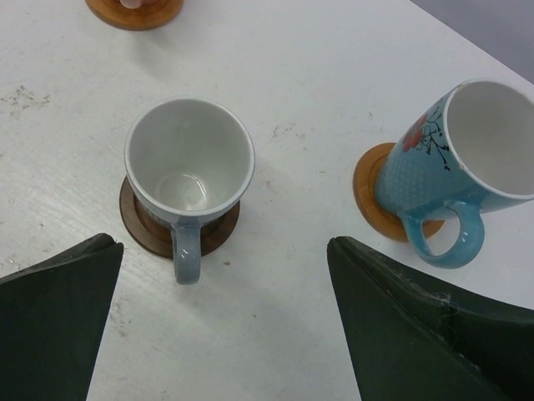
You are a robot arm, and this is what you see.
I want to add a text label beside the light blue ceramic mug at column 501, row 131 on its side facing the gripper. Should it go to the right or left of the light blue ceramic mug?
left
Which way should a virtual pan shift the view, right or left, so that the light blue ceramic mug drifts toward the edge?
left
